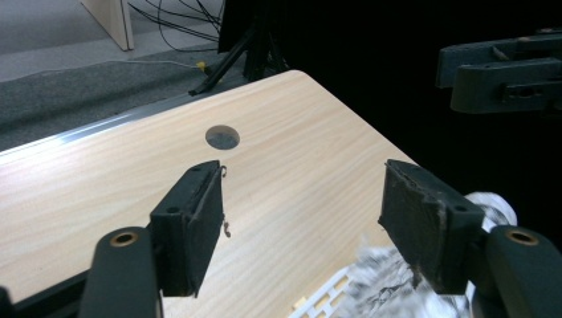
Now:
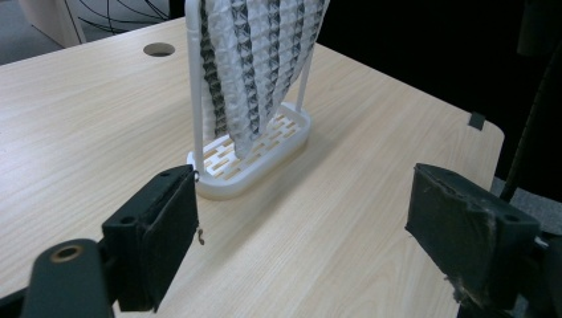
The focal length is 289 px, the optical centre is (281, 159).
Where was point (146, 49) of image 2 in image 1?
[208, 135]
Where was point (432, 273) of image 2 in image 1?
out of view
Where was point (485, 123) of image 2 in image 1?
out of view
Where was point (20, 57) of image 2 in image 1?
[65, 38]
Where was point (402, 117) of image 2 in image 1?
hidden
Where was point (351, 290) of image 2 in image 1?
out of view
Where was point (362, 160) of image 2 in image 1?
out of view
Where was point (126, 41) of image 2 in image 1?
[188, 119]
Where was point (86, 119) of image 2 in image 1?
hidden
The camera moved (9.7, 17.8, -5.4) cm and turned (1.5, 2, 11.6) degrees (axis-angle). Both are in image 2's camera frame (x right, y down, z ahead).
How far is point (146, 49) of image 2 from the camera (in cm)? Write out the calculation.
Same point in image 1: (208, 135)
Lens distortion: small
Without the rotation = (208, 135) rotated by (-1.5, -2, -11.6) degrees = (195, 159)
Parallax in y = 159 - 49 = 110 px
Pixels from centre = 159 - 159 = 0 px
Depth = (focal length * move down - pixels from centre * move ahead) / parallax = (289 * 17.8 - 0 * (-5.4)) / 110 = (5144.2 - 0) / 110 = 5144.2 / 110 = 46.8 cm
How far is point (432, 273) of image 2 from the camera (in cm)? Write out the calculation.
Same point in image 1: out of view, so can't triangulate
Depth ≈ 26.3 cm
